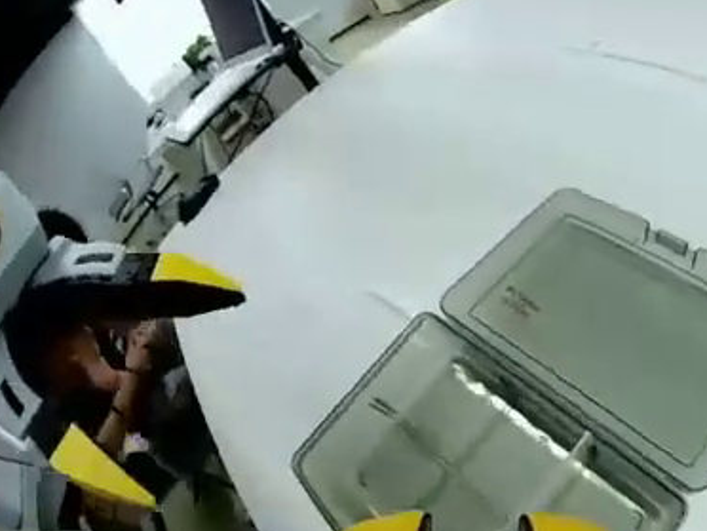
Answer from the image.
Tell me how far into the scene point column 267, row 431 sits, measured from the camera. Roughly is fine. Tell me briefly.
Roughly 287mm.
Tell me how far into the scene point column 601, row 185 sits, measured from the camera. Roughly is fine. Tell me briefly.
Roughly 252mm.
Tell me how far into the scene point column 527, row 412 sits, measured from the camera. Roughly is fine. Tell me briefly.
Roughly 186mm.
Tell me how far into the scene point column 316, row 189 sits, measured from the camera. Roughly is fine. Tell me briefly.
Roughly 464mm.
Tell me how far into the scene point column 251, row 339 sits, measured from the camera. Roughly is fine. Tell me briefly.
Roughly 363mm.
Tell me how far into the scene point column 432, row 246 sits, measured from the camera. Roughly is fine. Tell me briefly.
Roughly 303mm.
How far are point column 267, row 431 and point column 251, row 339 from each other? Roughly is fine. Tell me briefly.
They're about 98mm apart.
